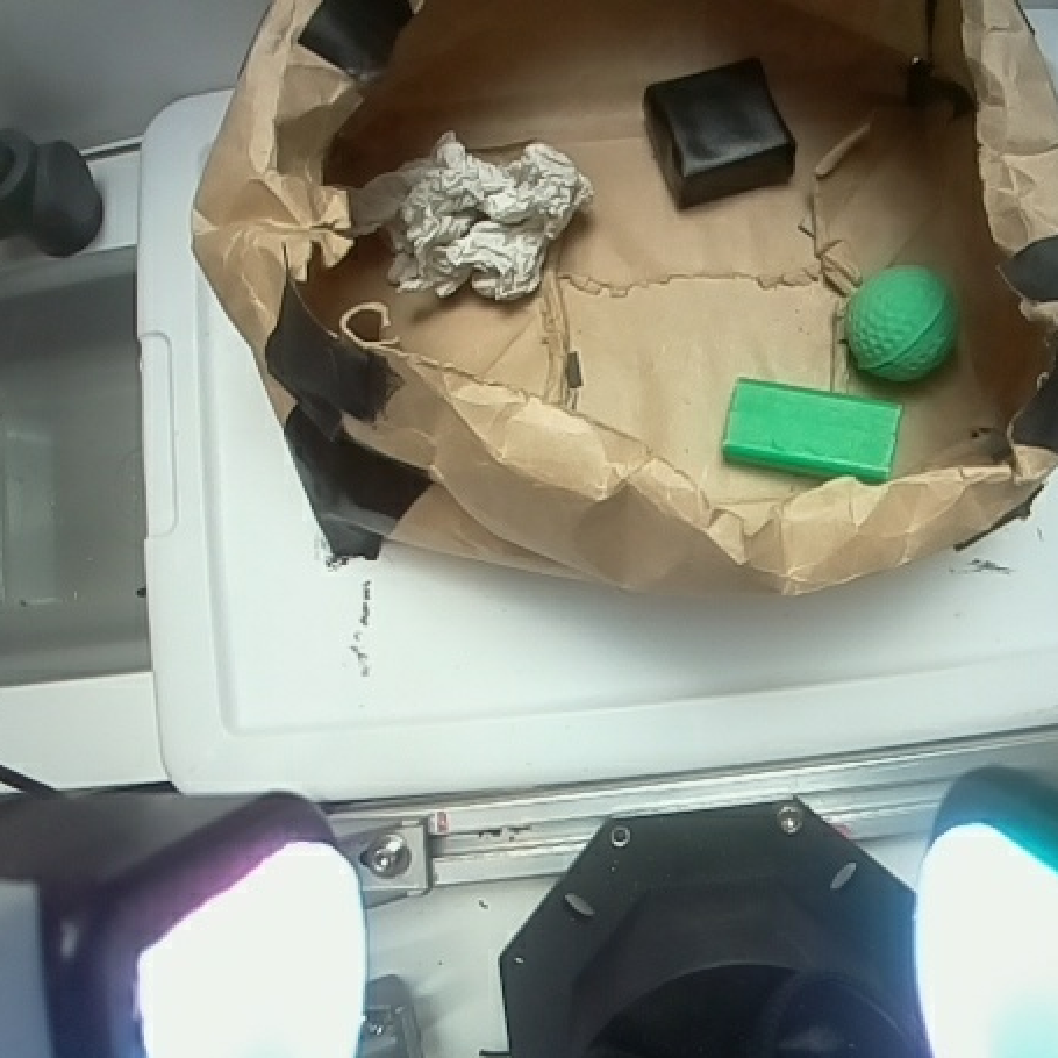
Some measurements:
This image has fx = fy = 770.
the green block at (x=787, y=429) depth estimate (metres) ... 0.285
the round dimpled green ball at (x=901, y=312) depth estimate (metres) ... 0.271
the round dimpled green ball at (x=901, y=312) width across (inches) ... 1.5
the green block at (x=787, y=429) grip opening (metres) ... 0.030
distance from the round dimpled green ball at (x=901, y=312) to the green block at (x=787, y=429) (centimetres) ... 5.7
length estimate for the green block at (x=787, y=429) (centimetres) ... 6.2
